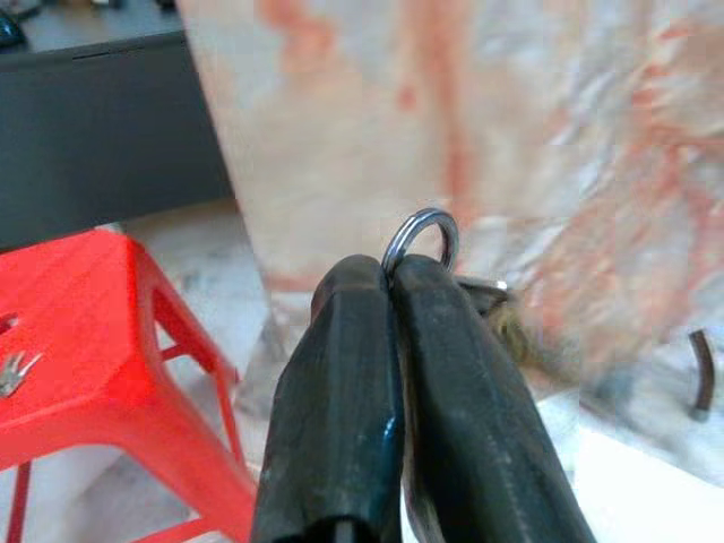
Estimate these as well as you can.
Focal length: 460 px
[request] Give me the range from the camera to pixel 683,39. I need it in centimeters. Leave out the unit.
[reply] 28.1
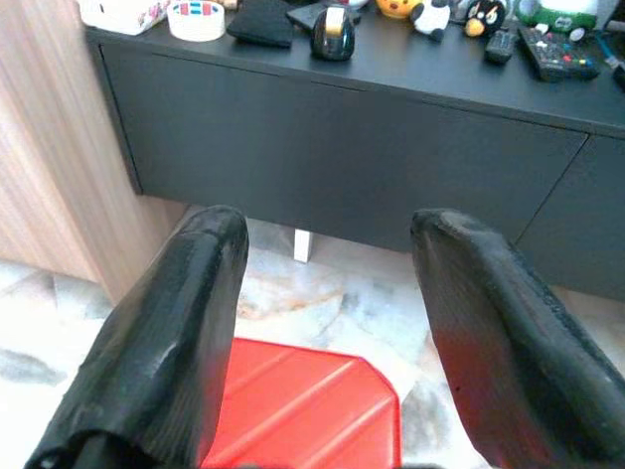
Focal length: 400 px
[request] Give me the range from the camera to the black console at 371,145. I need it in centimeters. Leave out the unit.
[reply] 64.1
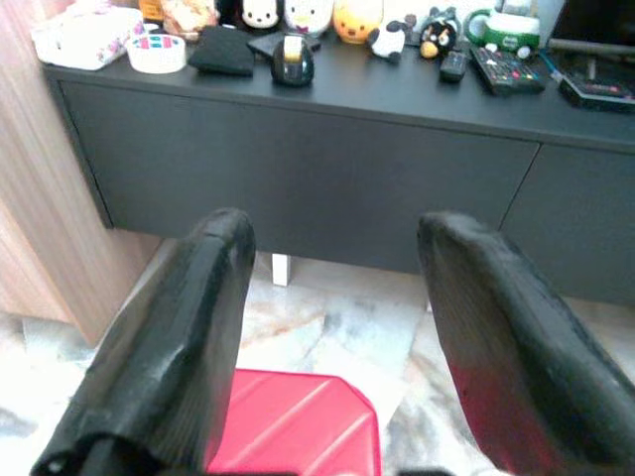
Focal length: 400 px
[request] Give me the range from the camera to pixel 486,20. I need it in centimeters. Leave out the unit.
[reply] 80.9
